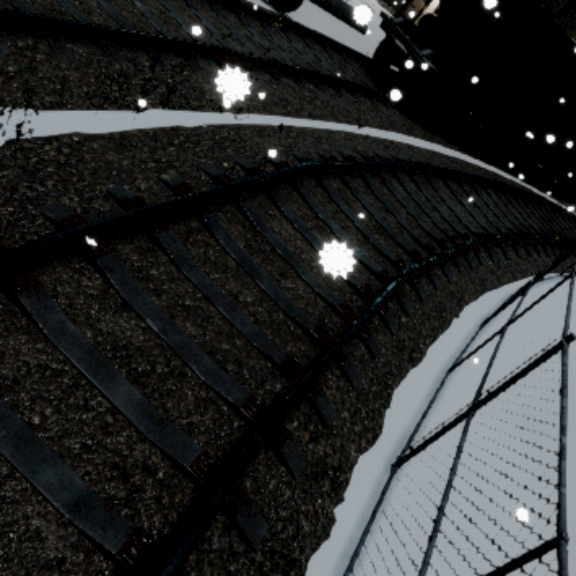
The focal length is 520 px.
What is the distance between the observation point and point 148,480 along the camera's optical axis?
3.69m

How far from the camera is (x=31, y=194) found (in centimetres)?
457

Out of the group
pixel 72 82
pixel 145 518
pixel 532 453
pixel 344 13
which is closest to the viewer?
pixel 145 518

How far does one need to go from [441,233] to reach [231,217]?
198 inches

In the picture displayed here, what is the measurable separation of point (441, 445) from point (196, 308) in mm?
3062

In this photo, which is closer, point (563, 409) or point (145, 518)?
point (563, 409)

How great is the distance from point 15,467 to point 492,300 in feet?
25.9

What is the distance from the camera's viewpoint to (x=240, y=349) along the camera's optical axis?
15.8ft

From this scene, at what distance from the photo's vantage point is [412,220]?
29.9ft

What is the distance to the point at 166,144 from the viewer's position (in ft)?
20.5

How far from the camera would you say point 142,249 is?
16.1 feet

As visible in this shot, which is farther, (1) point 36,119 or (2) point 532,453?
(2) point 532,453

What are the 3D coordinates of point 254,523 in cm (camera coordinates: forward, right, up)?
(387, -18, -155)

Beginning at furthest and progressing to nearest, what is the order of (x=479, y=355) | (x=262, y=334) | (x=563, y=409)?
(x=479, y=355)
(x=262, y=334)
(x=563, y=409)

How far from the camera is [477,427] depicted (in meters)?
6.38

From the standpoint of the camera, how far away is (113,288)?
4.44 metres

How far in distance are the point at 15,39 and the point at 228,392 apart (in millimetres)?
4430

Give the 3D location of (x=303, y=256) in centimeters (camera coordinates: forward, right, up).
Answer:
(634, 22, 41)

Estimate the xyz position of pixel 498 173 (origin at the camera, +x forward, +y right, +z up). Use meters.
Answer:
(16.74, 7.28, 3.94)

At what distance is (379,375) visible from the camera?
584 centimetres

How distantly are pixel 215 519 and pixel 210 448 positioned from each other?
18.8 inches

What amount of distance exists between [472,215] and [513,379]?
792 cm

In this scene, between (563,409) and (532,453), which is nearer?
(563,409)
